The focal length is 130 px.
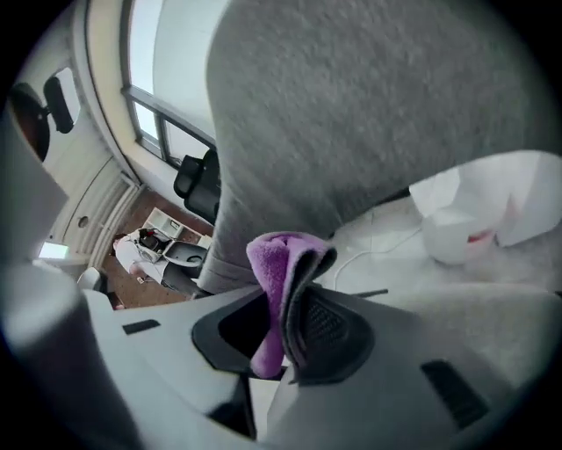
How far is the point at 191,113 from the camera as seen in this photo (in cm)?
84.6

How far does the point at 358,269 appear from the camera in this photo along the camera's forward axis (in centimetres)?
66.0

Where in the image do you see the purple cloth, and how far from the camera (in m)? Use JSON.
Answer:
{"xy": [279, 281], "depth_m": 0.091}

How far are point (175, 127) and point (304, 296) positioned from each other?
1.98m

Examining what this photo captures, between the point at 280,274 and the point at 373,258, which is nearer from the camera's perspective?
the point at 280,274

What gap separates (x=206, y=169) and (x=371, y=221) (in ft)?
3.81

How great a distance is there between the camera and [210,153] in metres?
0.78

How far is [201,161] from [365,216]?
1183mm

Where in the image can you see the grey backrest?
[368, 106]

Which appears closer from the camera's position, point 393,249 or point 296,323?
point 296,323

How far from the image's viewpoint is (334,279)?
2.479 feet

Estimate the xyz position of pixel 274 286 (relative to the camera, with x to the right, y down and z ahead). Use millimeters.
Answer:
(-7, 47, 91)

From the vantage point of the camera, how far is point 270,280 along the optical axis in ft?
0.30

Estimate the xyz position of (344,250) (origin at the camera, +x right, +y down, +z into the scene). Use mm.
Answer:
(393, 179, 800)

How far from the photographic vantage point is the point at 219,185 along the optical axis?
2.897 feet

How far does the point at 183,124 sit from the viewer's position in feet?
2.92

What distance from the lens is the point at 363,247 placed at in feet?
2.30

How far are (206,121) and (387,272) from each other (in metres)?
1.69

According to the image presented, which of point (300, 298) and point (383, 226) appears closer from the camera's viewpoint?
point (300, 298)
